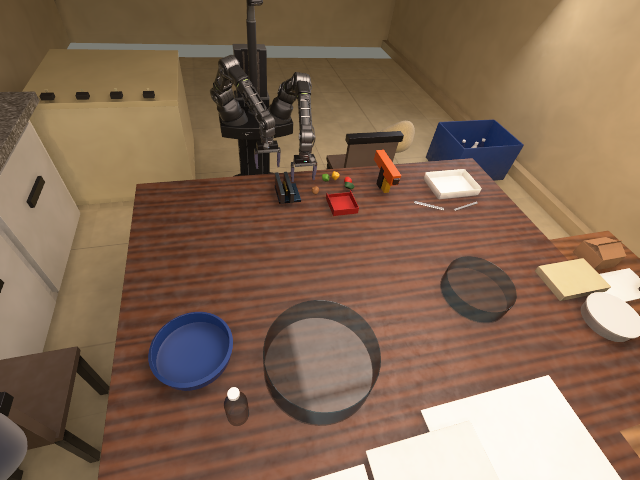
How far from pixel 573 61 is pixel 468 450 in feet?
11.151

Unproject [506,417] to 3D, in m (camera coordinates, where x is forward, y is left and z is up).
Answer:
(1.199, -0.645, -0.614)

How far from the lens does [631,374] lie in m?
1.373

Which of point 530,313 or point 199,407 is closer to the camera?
point 199,407

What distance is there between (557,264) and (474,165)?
876 mm

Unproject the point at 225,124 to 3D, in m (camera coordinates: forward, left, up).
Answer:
(2.135, 0.582, 0.711)

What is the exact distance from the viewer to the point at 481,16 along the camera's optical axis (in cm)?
394.2

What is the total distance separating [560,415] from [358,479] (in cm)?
76.3

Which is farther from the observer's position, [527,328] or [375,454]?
[527,328]

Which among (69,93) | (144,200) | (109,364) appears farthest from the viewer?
(69,93)

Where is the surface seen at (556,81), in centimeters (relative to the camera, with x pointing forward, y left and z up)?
(318.2, -217.2, 145.5)

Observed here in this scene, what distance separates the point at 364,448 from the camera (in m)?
1.101

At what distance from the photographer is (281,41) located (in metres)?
5.630

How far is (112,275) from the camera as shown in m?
2.377

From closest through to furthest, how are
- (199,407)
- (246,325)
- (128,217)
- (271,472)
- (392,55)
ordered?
(271,472)
(199,407)
(246,325)
(128,217)
(392,55)

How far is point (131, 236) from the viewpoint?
1.596m

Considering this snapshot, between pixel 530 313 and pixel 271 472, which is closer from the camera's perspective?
pixel 271 472

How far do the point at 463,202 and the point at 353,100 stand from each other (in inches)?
120.45

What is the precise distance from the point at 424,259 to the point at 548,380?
67.5 centimetres

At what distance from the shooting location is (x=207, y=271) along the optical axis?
150.5 cm

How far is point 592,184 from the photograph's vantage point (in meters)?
2.986

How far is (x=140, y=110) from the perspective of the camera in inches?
93.88

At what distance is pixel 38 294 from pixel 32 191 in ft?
1.956
